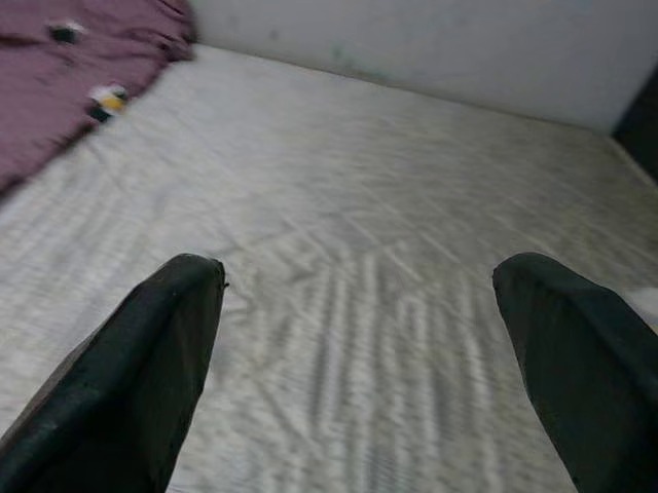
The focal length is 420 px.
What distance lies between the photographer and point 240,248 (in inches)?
24.35

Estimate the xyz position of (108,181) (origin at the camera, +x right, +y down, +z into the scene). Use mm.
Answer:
(-362, -101, 680)

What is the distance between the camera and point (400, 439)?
0.446 m

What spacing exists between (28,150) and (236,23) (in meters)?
0.724

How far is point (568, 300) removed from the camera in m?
0.075

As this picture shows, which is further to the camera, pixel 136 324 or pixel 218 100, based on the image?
pixel 218 100

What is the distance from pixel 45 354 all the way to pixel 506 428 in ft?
1.693

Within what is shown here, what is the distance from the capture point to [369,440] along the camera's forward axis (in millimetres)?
439

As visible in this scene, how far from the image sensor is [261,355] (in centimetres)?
49.1

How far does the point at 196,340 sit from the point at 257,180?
0.689m

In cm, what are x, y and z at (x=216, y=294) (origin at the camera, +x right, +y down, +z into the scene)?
(-2.6, 1.2, 9.6)

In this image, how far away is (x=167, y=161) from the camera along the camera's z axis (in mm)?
749

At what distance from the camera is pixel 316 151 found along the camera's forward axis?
0.865m

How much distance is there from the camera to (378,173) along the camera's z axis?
2.780 ft

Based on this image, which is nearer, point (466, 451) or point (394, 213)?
point (466, 451)

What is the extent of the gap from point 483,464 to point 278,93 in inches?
35.44

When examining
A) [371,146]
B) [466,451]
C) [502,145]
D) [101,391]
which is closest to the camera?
[101,391]

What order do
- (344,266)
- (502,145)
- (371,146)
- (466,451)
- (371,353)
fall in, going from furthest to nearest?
(502,145) > (371,146) > (344,266) > (371,353) > (466,451)

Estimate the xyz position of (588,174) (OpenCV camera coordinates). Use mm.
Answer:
(630, -170, 1020)

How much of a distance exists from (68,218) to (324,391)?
44.5 cm

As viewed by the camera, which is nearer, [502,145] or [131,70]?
[131,70]

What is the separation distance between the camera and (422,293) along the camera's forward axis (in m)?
0.614

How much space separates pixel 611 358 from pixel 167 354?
0.070 metres
